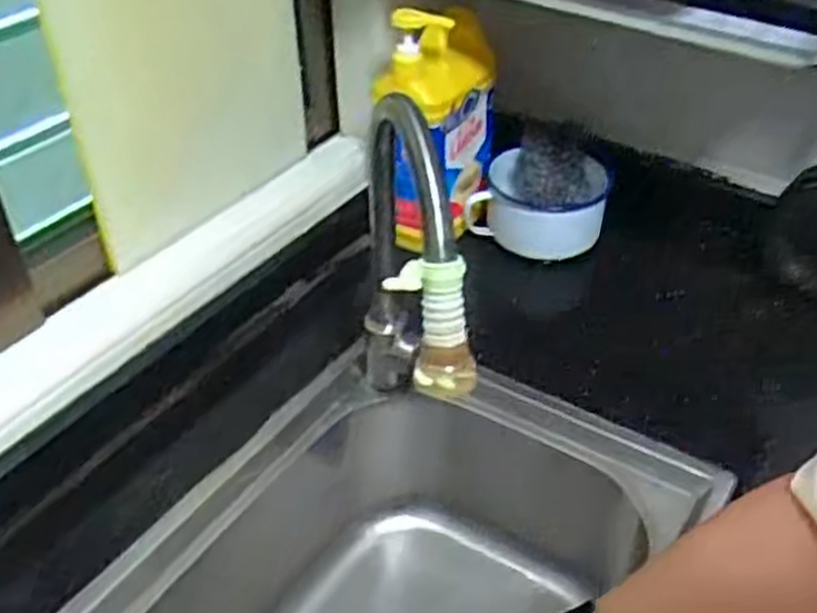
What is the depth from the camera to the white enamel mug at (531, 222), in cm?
111.2
